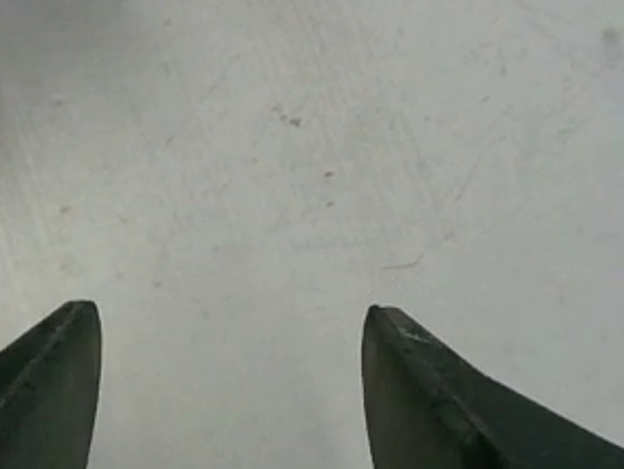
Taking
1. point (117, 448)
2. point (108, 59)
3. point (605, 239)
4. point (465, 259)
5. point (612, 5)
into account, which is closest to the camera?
point (117, 448)

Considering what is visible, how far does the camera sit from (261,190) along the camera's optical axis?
0.310 meters

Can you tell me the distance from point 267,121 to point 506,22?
128 mm

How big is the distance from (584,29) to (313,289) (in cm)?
18.9

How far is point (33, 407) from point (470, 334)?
254 millimetres

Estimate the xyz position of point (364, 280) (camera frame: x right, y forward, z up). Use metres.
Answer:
(0.019, 0.322, -0.017)

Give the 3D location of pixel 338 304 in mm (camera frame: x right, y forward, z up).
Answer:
(9, 315, -26)

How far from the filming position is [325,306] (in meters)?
0.313

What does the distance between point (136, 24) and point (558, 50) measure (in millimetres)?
193

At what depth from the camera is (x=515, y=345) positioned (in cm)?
34.7

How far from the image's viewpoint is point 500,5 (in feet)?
1.235

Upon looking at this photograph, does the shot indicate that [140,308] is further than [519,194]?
No

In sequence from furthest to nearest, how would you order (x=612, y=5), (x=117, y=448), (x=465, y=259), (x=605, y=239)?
(x=612, y=5) → (x=605, y=239) → (x=465, y=259) → (x=117, y=448)

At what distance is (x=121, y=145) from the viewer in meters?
0.289

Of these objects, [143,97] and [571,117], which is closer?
[143,97]

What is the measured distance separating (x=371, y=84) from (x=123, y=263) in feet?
0.409

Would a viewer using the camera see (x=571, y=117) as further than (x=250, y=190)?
Yes

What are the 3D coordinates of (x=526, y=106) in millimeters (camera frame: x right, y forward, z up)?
(92, 372, 55)

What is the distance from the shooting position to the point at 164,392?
281mm

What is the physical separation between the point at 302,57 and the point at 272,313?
0.328 ft

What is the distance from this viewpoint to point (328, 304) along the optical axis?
0.314m

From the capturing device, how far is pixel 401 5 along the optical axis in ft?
1.157

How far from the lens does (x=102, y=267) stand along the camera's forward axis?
0.279 m
